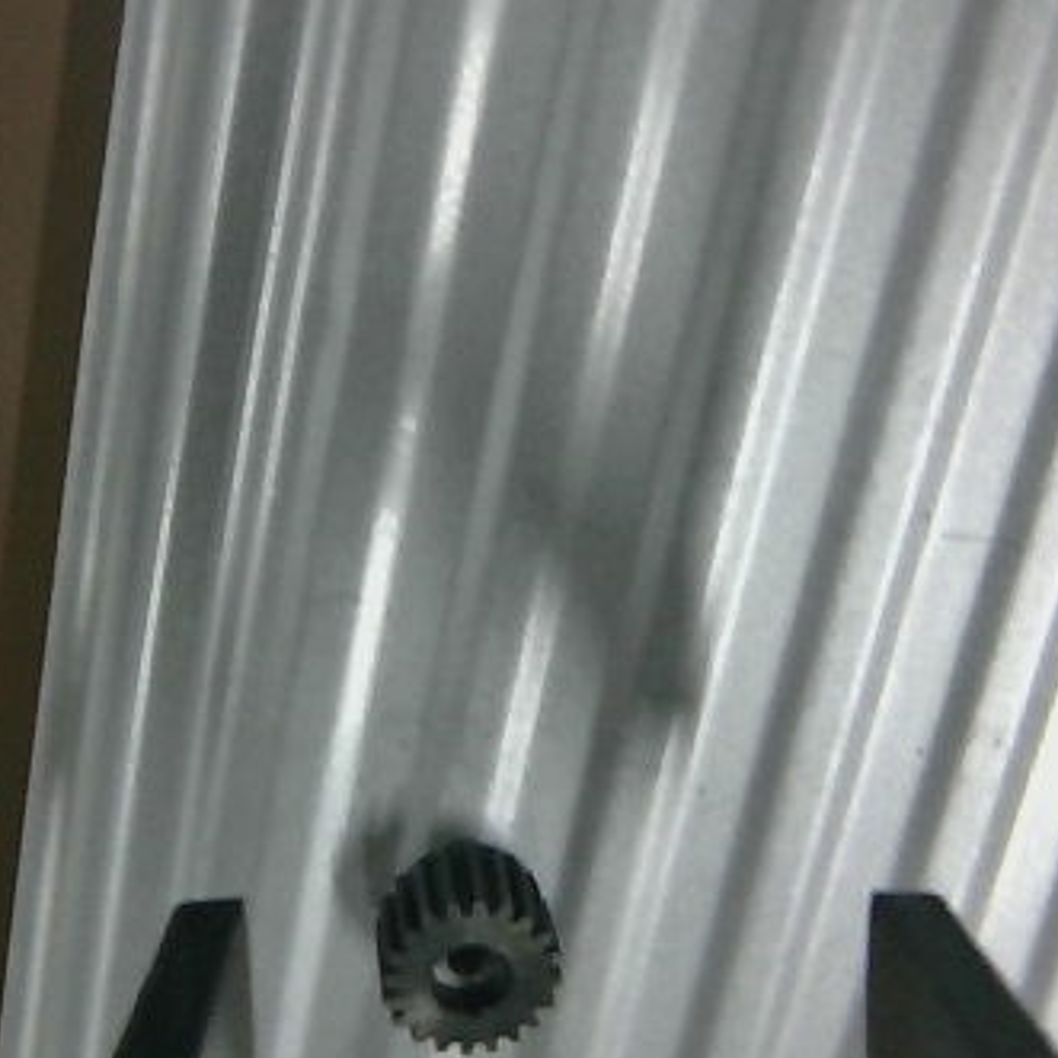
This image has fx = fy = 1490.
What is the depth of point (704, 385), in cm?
16.6
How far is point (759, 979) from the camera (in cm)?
18.7
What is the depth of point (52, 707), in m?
0.177
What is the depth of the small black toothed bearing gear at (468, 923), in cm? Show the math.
Real size ≈ 2.4 cm
Opposite edges: (468, 842), (468, 1050)
Size in pixels = 1050 − 842 = 208 px
Distance = focal length × real size / size in pixels = 1490 × 2.4 / 208 = 17.2 cm
